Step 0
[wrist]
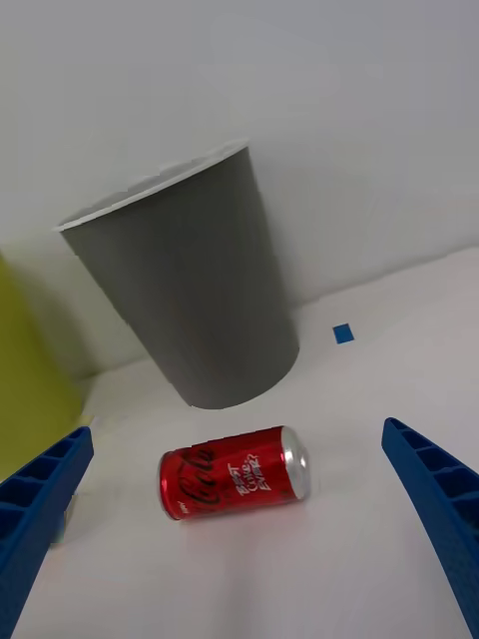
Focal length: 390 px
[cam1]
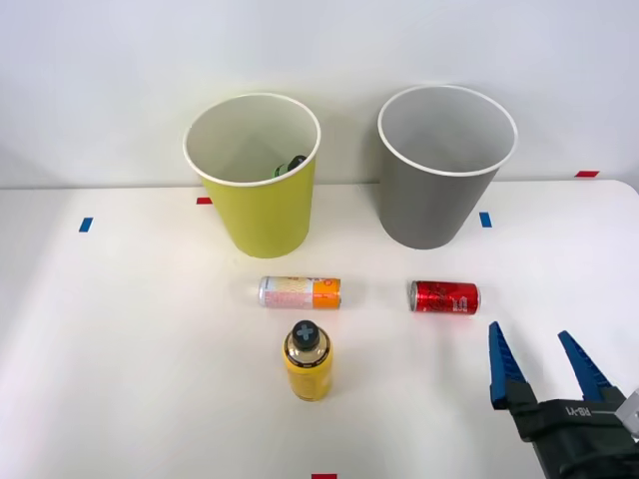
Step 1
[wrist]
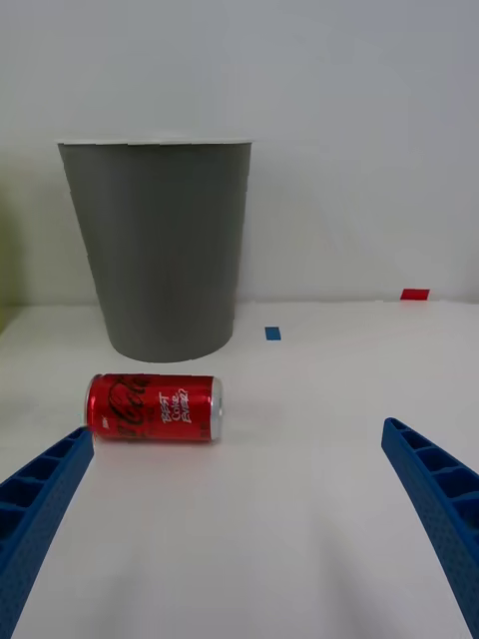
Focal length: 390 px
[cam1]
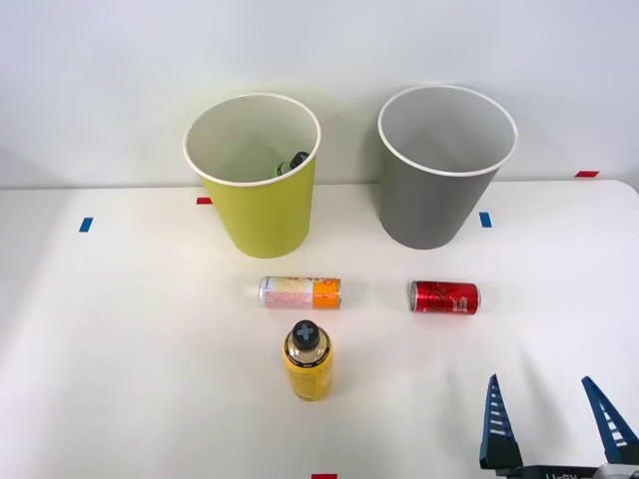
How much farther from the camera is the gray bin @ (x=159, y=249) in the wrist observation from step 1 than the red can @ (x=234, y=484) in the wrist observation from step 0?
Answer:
105 mm
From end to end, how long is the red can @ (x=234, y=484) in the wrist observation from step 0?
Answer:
116 mm
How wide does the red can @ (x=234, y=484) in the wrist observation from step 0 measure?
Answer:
54 mm
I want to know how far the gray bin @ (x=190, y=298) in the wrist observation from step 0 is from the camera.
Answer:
347 mm
